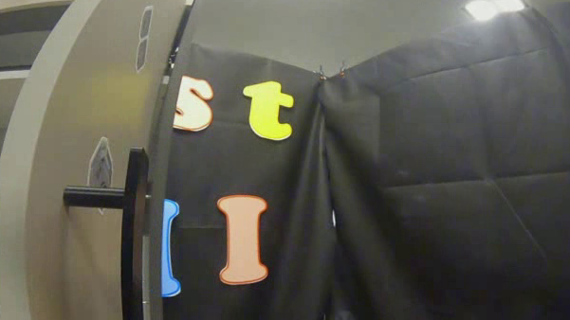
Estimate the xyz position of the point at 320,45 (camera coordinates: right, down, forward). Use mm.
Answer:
(166, -637, 1362)

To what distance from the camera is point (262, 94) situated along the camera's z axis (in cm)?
113.6

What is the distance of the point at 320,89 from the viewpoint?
128.4cm

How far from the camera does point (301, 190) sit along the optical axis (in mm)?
1074

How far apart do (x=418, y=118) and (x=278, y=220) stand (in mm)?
586

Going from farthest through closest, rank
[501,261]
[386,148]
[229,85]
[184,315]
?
[229,85], [386,148], [184,315], [501,261]

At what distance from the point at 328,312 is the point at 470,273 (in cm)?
57.3

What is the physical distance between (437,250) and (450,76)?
21.66 inches

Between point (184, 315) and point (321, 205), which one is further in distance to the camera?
point (321, 205)

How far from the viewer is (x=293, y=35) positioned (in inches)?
51.82

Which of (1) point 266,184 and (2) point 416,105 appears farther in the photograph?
(1) point 266,184

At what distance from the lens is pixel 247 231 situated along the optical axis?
0.92 m

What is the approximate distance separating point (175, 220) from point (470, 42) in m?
1.05

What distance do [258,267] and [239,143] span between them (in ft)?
1.54

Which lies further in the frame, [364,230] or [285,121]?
[285,121]

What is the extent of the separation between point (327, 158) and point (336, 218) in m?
0.26

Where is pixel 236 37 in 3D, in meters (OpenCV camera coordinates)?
(-0.196, -0.612, 1.194)

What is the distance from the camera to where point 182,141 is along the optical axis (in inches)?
35.90

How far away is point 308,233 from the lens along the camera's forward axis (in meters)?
1.02

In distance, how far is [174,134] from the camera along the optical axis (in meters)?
0.91

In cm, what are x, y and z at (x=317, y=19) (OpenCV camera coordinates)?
(16.0, -82.0, 136.6)

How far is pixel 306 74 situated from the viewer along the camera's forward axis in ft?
4.23

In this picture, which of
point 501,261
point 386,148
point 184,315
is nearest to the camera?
point 501,261
